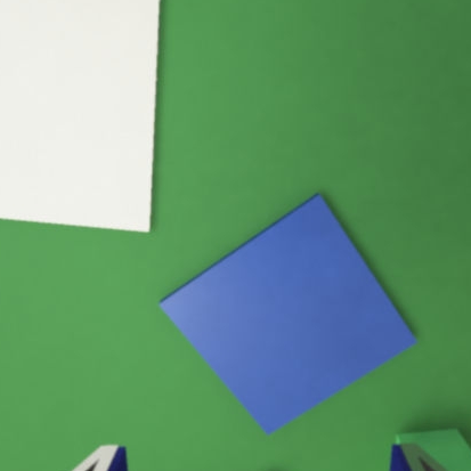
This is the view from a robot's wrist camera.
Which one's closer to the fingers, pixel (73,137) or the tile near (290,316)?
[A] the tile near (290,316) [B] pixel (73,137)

A

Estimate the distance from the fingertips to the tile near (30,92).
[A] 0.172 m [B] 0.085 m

A

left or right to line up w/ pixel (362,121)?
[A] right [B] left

A

